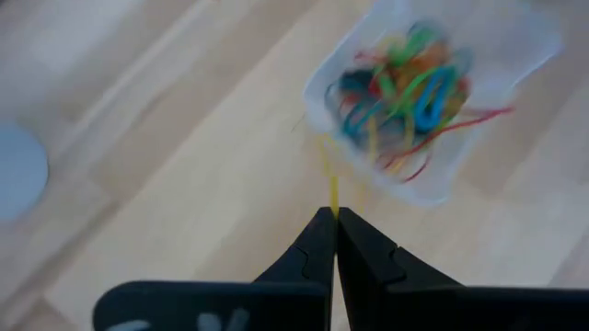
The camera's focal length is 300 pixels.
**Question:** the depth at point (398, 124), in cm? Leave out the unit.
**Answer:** 29.1

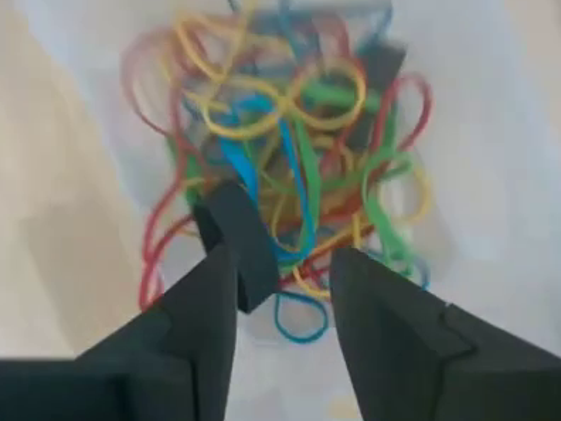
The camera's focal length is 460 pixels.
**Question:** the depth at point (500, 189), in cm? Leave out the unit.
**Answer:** 23.1

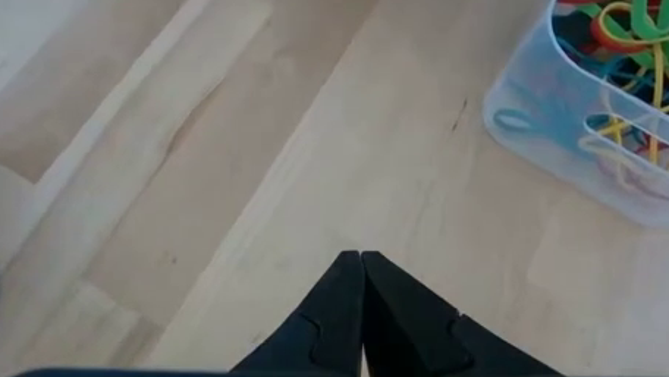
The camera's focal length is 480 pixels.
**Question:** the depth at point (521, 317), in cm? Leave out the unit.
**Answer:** 24.2

